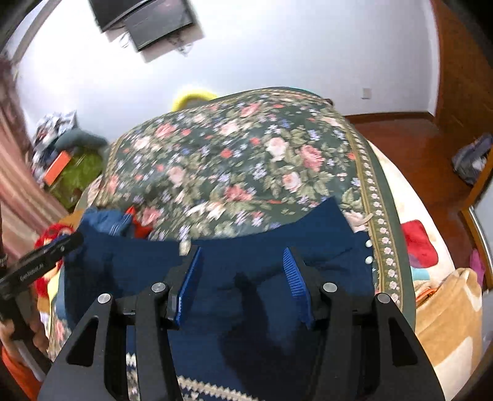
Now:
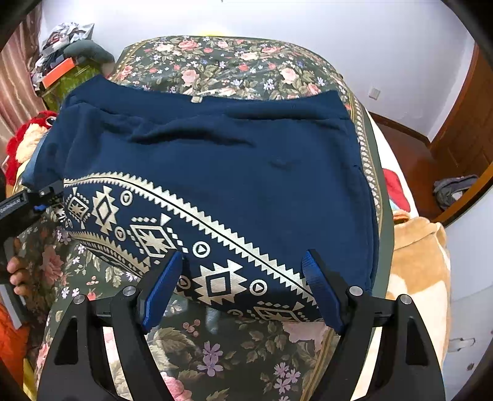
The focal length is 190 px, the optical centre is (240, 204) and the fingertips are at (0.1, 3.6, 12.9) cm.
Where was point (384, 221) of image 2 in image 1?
[405, 302]
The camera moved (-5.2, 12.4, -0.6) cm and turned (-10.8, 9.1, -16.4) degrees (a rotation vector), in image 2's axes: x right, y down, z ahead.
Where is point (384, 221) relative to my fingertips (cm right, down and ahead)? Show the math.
Same point in image 1: (405, 302)
Lens distortion: too large to triangulate
Estimated depth ~ 18.5 cm
Right of the camera ~ 17.8 cm
Down from the camera ~ 2.1 cm
From the fingertips = (right, down, depth) - fingertips = (17.8, 2.1, 18.5) - (0.1, 3.6, 12.9) = (17.7, -1.5, 5.6) cm
Would closing now pinch that exact spot? no
